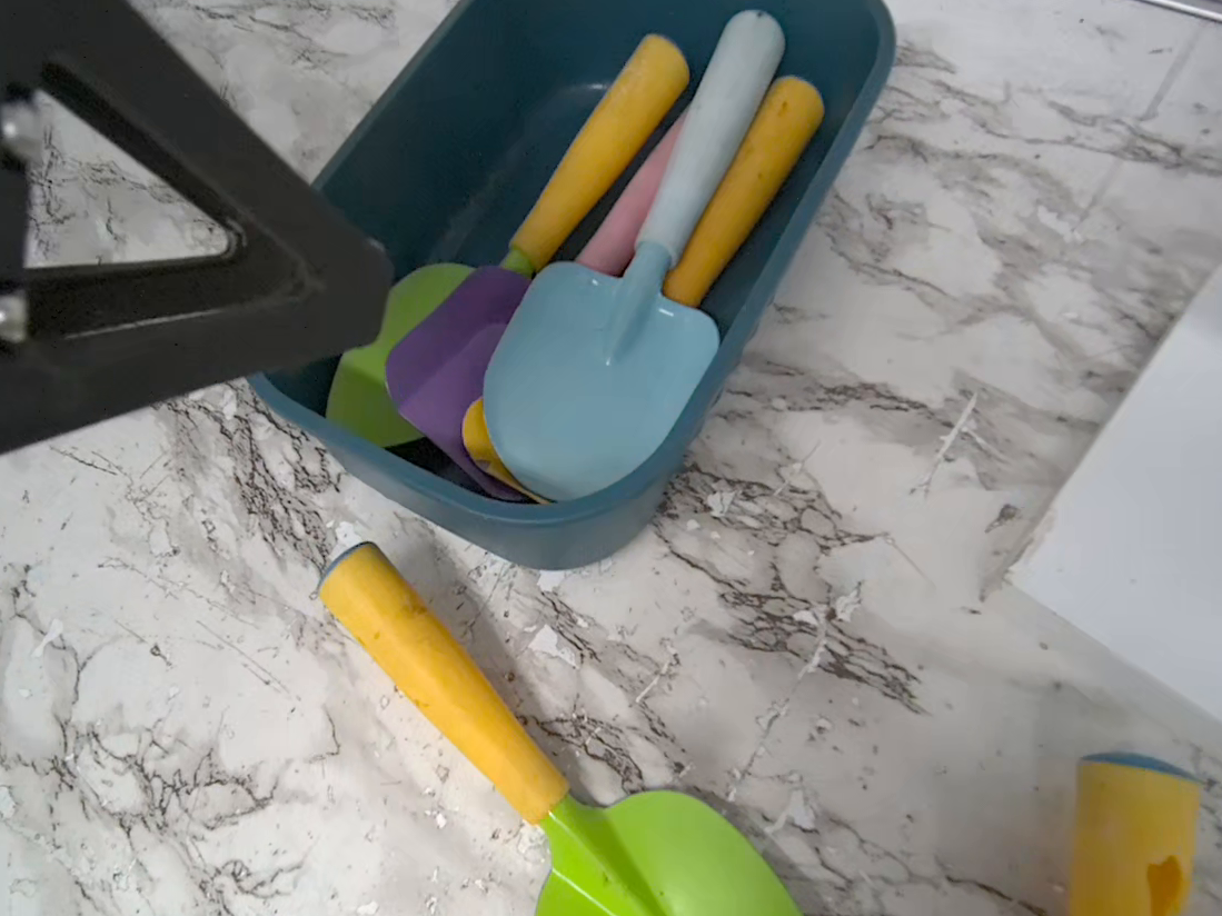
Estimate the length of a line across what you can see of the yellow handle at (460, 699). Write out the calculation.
Physical span ≈ 10.0 cm
Endpoints: (337, 560), (555, 806)
Apparent span = √((555 - 337)² + (806 - 560)²) = 329 px
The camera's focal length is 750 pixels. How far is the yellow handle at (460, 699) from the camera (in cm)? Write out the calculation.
Distance from the camera = focal length · physical span / apparent span = 750 · 10.0 / 329 = 22.8 cm
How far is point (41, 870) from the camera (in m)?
0.259
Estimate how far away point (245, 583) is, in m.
0.290
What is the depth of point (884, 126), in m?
0.330
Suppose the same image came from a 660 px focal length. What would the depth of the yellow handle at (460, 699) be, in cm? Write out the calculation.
Distance from the camera = focal length · physical span / apparent span = 660 · 10.0 / 329 = 20.1 cm
